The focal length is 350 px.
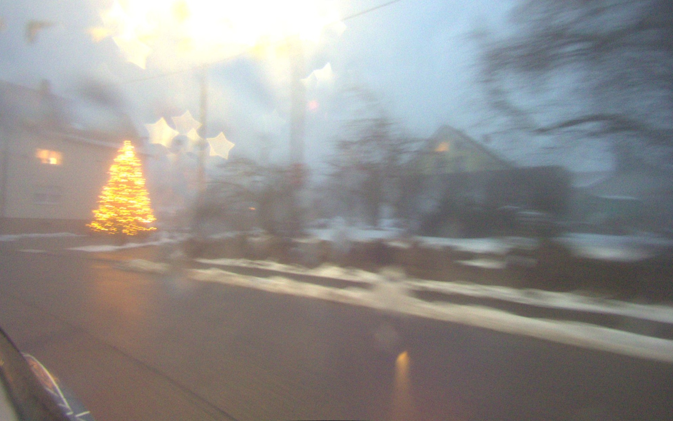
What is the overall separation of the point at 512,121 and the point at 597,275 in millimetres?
5491

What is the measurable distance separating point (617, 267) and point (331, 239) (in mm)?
5799

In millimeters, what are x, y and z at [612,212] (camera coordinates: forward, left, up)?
(6115, -4910, -58)

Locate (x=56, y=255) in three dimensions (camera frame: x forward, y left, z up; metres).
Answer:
(13.99, 10.97, -1.80)

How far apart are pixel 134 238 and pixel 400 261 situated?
14853mm

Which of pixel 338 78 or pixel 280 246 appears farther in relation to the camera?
pixel 280 246

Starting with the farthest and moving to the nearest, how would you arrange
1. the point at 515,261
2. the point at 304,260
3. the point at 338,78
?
1. the point at 304,260
2. the point at 515,261
3. the point at 338,78

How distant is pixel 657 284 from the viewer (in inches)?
197

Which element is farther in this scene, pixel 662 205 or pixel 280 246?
pixel 280 246

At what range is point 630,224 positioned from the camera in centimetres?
589

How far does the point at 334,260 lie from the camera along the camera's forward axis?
862cm

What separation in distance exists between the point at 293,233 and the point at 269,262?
129cm

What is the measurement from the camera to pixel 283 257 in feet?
31.9

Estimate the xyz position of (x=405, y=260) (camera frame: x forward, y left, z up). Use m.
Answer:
(7.67, -1.63, -1.09)

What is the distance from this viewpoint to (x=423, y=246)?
7.31 m

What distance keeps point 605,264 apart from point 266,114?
19.7ft

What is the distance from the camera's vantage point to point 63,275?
8.81 m

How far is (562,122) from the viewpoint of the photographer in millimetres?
9290

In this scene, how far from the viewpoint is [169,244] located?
18054 mm

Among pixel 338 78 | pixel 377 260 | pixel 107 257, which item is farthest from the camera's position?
pixel 107 257

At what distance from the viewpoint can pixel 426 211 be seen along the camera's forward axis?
1540cm

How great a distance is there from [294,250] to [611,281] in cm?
662

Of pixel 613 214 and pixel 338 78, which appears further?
pixel 613 214
